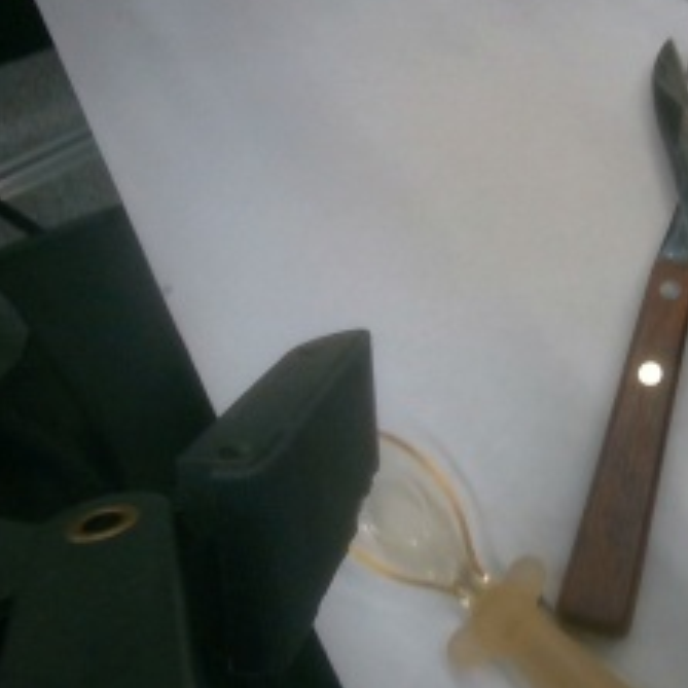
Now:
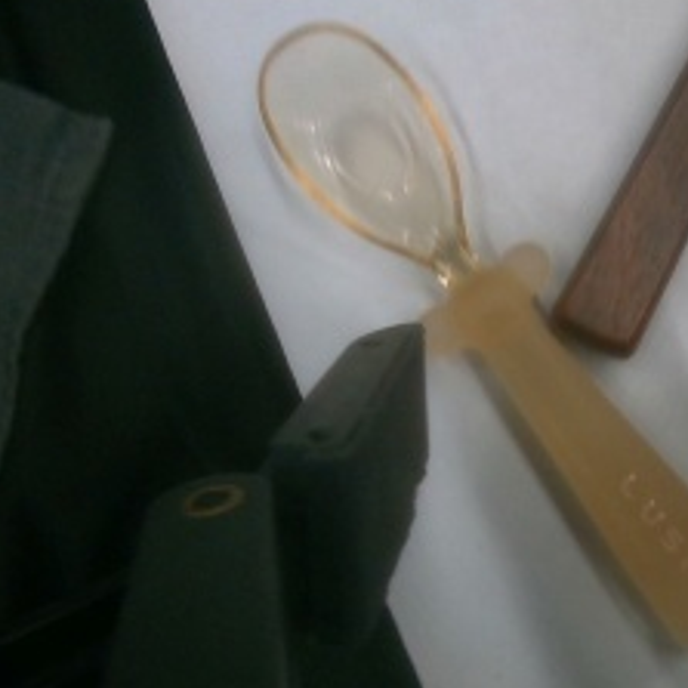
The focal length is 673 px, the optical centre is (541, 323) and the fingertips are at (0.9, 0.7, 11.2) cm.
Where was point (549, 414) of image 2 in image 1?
out of view
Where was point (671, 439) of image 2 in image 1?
out of view
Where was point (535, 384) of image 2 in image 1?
[554, 678]
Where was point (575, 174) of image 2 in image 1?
[554, 491]
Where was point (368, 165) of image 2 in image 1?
[396, 522]
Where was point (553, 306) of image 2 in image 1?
[557, 604]
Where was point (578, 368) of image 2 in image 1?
[589, 657]
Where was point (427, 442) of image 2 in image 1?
out of view
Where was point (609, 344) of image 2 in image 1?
[607, 627]
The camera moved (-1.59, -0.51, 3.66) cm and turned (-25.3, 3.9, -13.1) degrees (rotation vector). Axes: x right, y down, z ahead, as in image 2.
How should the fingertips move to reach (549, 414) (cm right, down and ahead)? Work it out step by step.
Same point in image 1: out of view, so can't triangulate
Depth ≈ 12.0 cm
Right of the camera = (x - centre x) * depth / focal length = (549 - 541) * 12.0 / 673 = 0.1 cm
Down from the camera = (y - centre y) * depth / focal length = (414 - 323) * 12.0 / 673 = 1.6 cm
From the fingertips = (right, down, depth) - fingertips = (0.1, 1.6, 12.0) - (0.9, 0.7, 11.2) = (-0.8, 0.9, 0.8) cm
If I closed now, would that point be between the fingertips? maybe
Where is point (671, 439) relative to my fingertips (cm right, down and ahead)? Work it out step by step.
Same point in image 1: out of view, so can't triangulate
Depth ≈ 12.8 cm
Right of the camera = (x - centre x) * depth / focal length = (671 - 541) * 12.8 / 673 = 2.5 cm
Down from the camera = (y - centre y) * depth / focal length = (439 - 323) * 12.8 / 673 = 2.2 cm
From the fingertips = (right, down, depth) - fingertips = (2.5, 2.2, 12.8) - (0.9, 0.7, 11.2) = (1.6, 1.5, 1.6) cm
If I closed now, would that point be between the fingertips? no
